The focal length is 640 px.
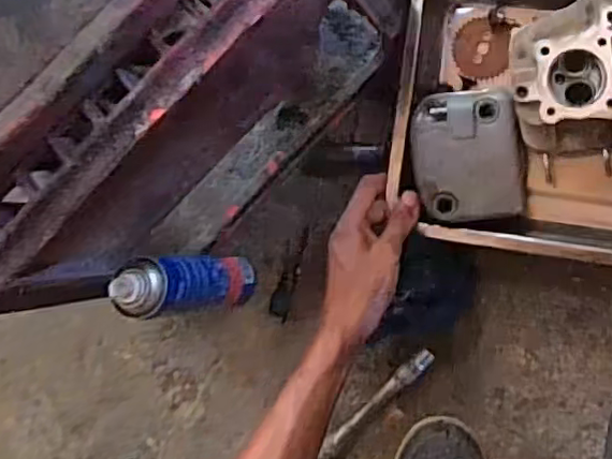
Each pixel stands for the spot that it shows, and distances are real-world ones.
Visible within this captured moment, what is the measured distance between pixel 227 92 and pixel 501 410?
1.327 ft

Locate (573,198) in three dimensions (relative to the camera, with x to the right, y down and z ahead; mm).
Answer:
(264, -28, 600)

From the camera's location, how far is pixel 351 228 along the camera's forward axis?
0.591m

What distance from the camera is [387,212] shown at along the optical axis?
61.8 centimetres

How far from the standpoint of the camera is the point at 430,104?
58.1 cm

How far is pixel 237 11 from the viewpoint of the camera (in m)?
0.447

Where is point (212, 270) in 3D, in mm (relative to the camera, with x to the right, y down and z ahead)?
(-77, 32, 647)

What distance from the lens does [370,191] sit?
0.612m

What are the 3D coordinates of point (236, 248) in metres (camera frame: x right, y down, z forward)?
(-0.063, 0.013, 0.724)

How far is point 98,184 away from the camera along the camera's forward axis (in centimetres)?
48.7

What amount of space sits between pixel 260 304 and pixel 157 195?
199 mm

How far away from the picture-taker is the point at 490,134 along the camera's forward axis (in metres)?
0.549

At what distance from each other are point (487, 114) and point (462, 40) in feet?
0.361

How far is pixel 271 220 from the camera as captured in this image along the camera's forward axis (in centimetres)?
72.2

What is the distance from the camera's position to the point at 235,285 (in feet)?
2.256
